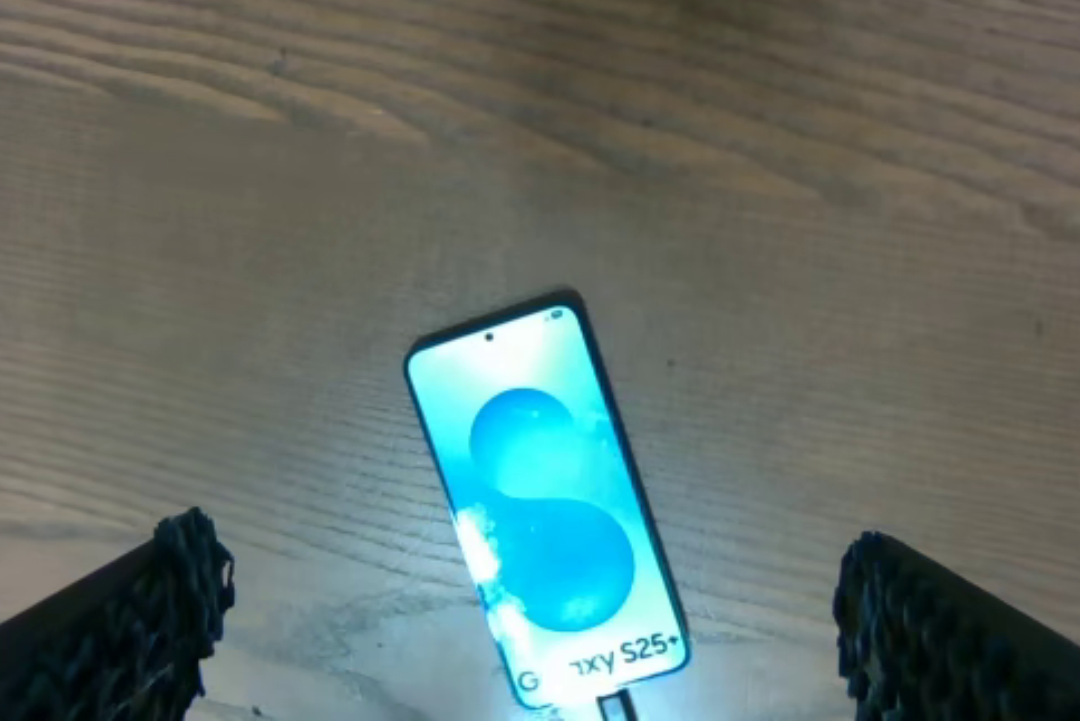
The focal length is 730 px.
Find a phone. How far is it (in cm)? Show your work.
Pixel: (516, 409)
Endpoints: (458, 532), (637, 475)
Size in pixels = √((637 - 458)² + (532 - 475)²) = 188 px
True size ≈ 7.6 cm
Depth = focal length × true size / size in pixels = 730 × 7.6 / 188 = 29.5 cm
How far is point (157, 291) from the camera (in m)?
0.302
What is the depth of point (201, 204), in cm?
30.0
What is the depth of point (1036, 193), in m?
0.288
